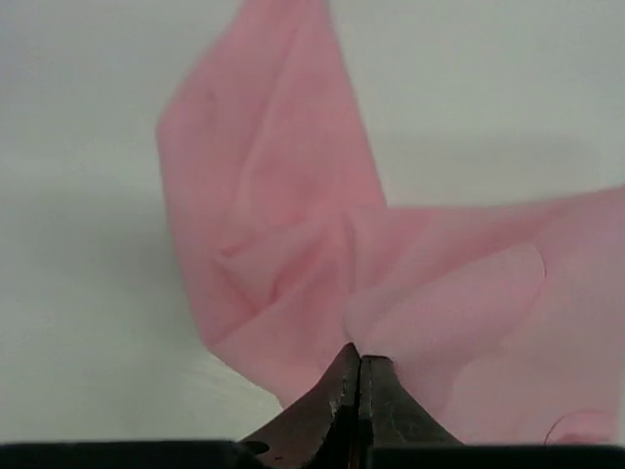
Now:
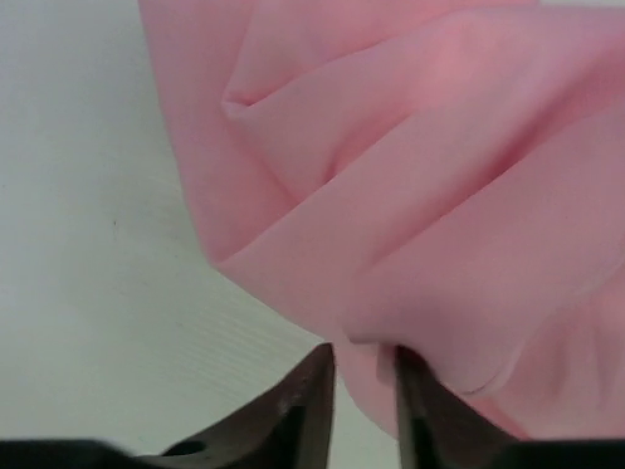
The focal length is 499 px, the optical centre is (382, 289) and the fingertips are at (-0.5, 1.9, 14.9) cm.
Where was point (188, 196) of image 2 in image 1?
[193, 309]
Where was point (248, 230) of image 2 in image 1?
[230, 327]
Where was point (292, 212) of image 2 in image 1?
[257, 316]
